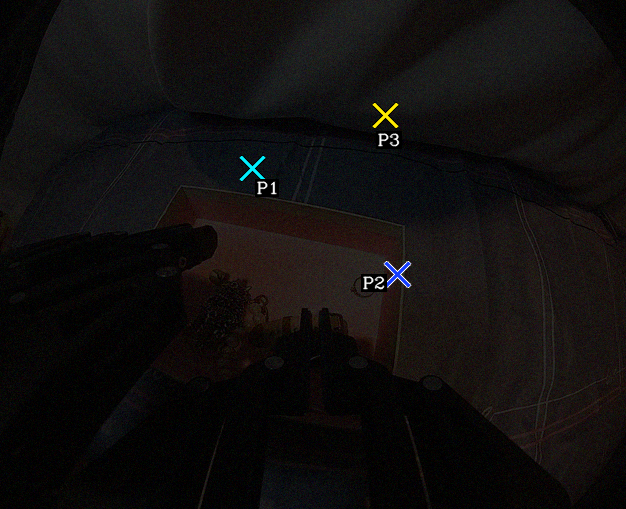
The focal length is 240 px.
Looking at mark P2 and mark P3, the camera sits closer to mark P2.
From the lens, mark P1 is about 269 millimetres away.
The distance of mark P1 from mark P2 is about 203 millimetres.
